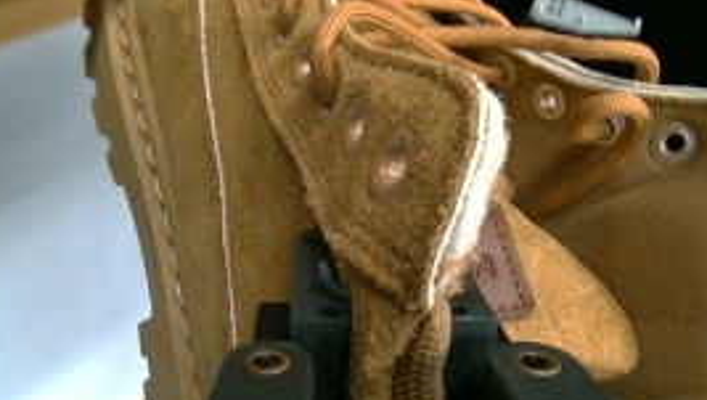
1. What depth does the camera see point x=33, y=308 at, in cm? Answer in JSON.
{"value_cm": 31.7}
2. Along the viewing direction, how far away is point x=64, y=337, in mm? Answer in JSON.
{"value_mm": 323}
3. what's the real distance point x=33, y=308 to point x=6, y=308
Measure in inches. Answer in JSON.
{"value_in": 0.5}
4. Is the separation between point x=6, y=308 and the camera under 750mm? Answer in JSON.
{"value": true}
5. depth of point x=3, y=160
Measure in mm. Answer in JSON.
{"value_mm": 330}
